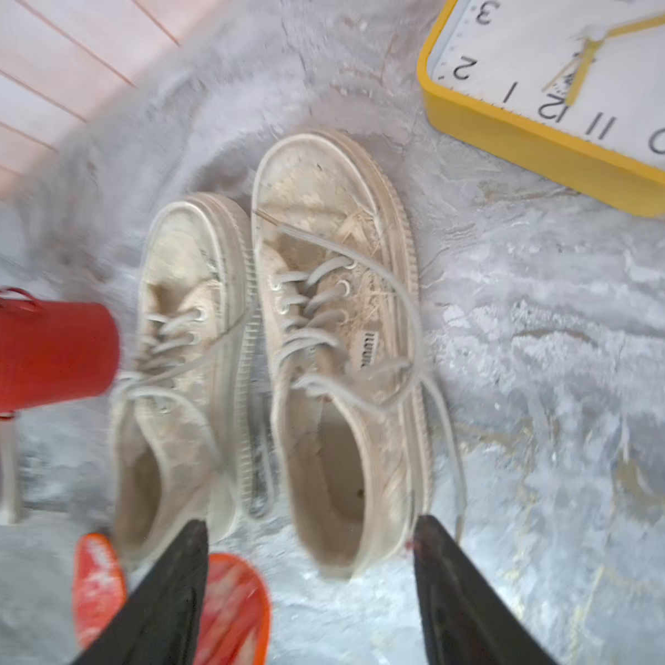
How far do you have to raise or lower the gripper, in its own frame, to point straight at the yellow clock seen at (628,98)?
The gripper should go 3.9 in up.
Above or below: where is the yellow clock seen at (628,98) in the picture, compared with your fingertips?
In the picture, the yellow clock seen at (628,98) is above the fingertips.
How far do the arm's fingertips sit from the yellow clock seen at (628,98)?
Estimated at 8.4 in.
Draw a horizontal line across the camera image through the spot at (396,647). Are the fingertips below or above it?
In the camera image, the fingertips are above the spot at (396,647).
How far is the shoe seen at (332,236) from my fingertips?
About 6.2 in straight-line.
